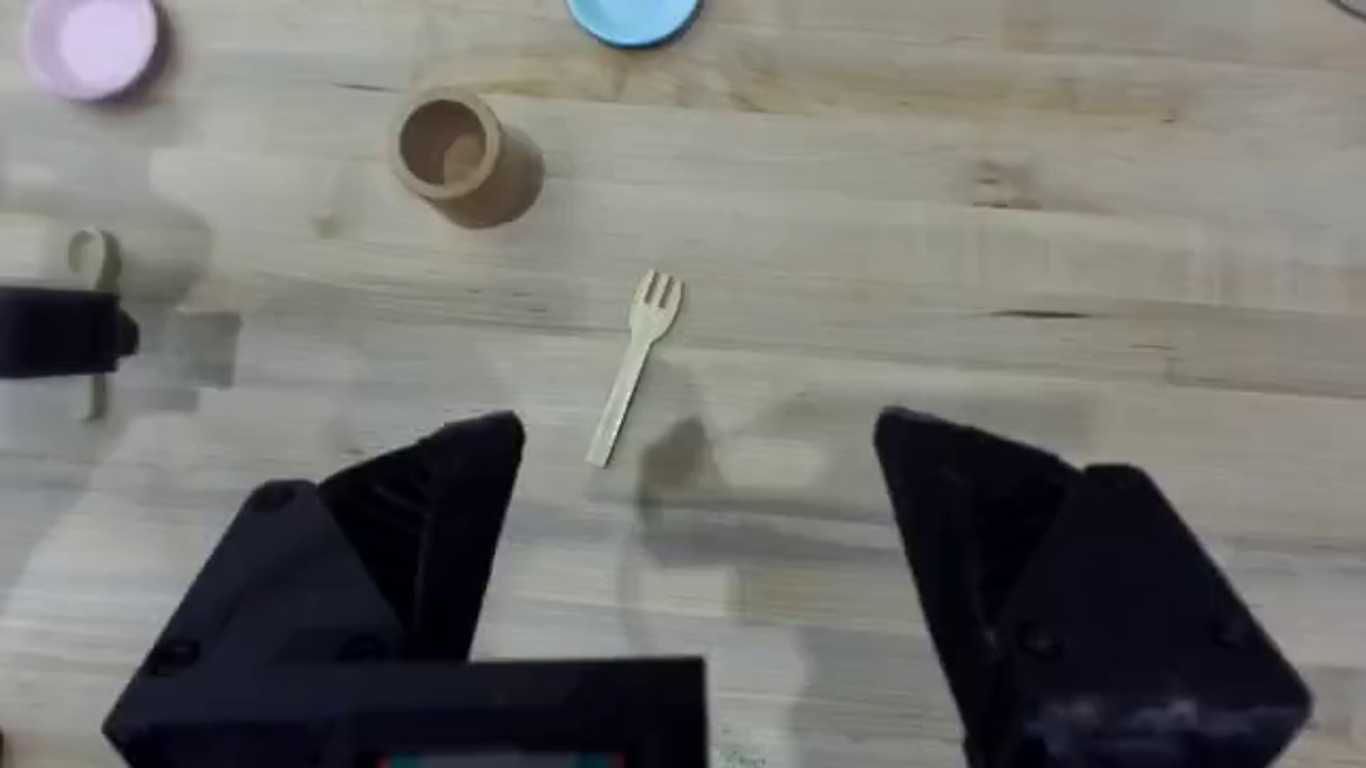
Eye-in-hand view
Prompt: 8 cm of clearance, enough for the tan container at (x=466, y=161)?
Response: yes

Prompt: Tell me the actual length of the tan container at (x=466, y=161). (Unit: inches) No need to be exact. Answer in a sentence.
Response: Measured end to end, the tan container at (x=466, y=161) is approximately 3 in.

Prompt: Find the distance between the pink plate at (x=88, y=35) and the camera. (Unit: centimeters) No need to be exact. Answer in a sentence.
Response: The z-distance from the camera to the pink plate at (x=88, y=35) is 46 cm.

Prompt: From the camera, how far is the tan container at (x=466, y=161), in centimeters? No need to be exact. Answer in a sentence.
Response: The range from the camera to the tan container at (x=466, y=161) is 43 cm.

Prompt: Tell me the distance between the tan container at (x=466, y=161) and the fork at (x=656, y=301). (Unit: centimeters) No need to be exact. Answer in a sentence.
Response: A string stretched from the tan container at (x=466, y=161) to the fork at (x=656, y=301) would measure 13 cm.

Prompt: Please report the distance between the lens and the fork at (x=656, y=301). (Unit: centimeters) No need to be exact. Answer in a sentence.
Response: Seen from the camera, the fork at (x=656, y=301) lies at a depth of 43 cm.

